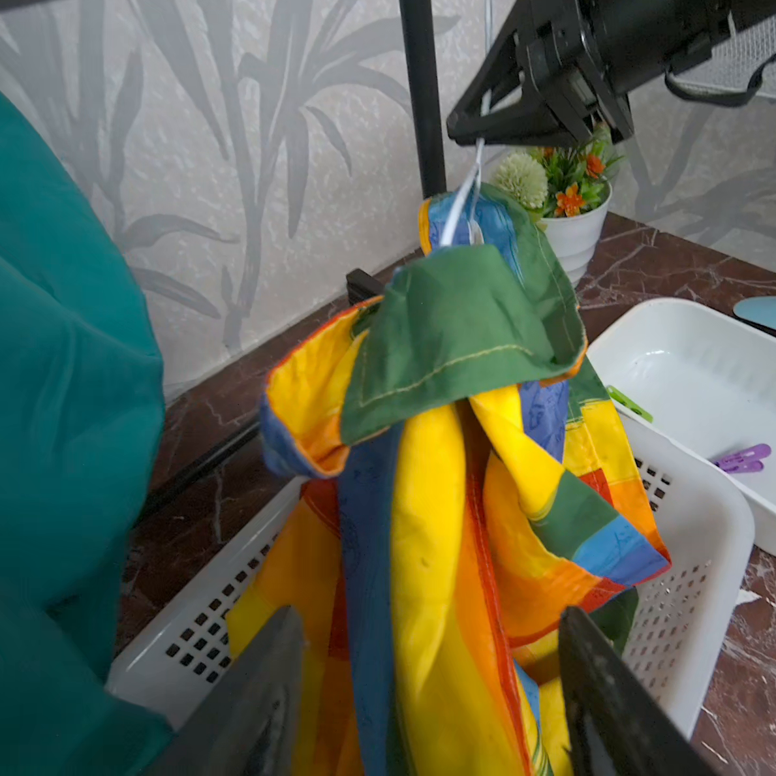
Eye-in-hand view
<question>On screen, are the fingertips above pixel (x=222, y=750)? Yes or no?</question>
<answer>Yes.</answer>
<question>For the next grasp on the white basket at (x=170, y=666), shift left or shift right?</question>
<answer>left</answer>
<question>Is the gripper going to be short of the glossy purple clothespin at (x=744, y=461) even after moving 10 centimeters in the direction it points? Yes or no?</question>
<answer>yes</answer>
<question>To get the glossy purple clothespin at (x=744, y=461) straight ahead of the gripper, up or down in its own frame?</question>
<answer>In the gripper frame, the vertical direction toward the glossy purple clothespin at (x=744, y=461) is down.</answer>
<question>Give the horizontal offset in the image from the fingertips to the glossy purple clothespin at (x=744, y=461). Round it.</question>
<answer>27 centimeters to the right to line up with the glossy purple clothespin at (x=744, y=461).</answer>
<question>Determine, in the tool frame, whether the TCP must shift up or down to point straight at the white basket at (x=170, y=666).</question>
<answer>In the gripper's own frame, pointing straight at the white basket at (x=170, y=666) requires the gripper to move down.</answer>
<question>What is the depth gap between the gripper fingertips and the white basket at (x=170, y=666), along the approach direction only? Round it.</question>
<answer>Estimated 11 centimeters.</answer>
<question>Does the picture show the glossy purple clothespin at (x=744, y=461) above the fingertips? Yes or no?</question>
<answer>Yes.</answer>
